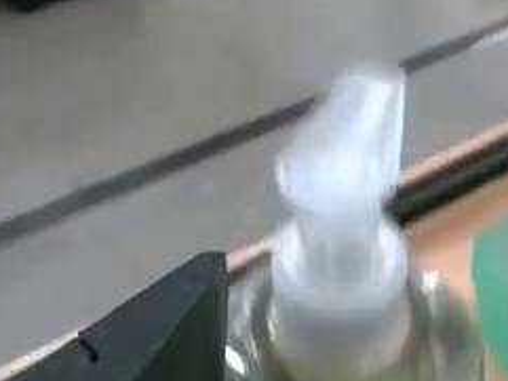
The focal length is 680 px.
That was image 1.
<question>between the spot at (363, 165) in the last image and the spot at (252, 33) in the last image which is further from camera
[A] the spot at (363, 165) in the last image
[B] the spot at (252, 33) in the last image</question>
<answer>[B]</answer>
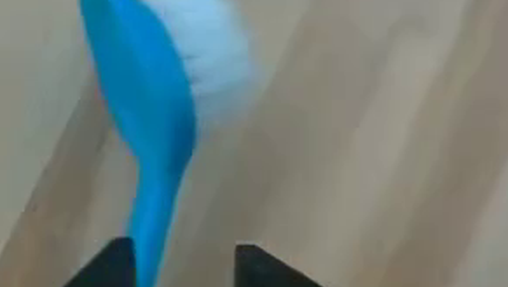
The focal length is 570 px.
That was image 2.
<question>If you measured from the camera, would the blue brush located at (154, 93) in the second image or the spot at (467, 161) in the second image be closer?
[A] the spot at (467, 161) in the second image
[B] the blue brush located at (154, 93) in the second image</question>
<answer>[B]</answer>
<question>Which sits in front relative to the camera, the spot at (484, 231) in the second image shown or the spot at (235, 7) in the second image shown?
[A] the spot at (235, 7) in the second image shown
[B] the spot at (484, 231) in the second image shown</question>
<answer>[A]</answer>
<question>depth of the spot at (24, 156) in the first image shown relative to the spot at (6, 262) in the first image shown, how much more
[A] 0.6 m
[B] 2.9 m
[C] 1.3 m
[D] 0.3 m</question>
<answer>[D]</answer>
